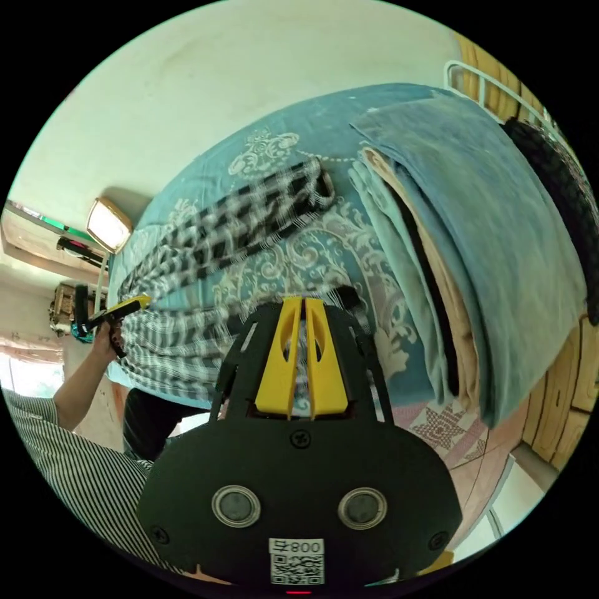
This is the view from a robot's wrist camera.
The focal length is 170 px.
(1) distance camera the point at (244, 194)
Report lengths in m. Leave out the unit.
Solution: 0.333
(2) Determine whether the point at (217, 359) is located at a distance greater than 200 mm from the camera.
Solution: yes
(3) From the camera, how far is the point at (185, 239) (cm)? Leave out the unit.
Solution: 40.0
